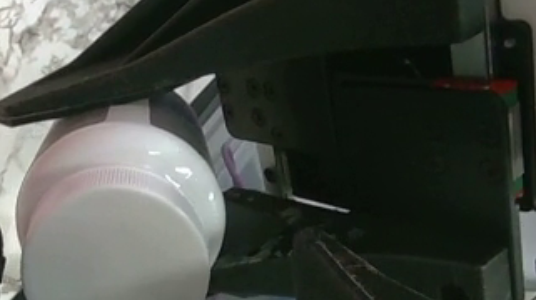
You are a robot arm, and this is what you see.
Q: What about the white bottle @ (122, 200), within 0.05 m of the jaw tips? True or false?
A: true
